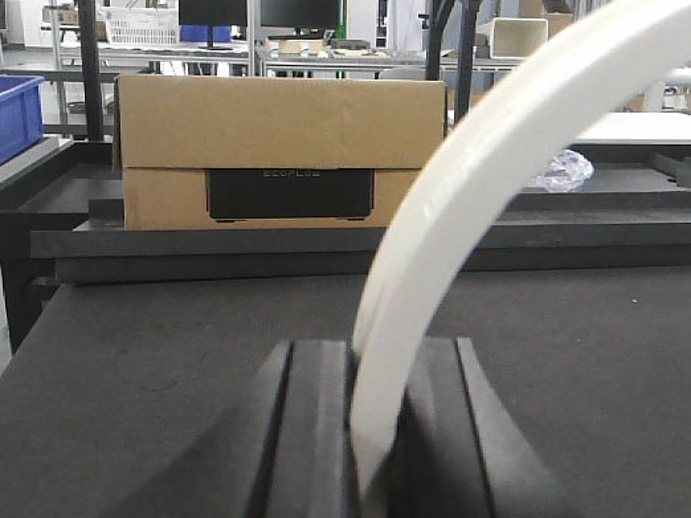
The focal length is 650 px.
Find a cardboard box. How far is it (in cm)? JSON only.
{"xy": [219, 151], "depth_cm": 90.9}
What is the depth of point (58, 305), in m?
0.860
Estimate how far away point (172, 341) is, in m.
0.778
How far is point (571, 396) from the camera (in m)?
0.706
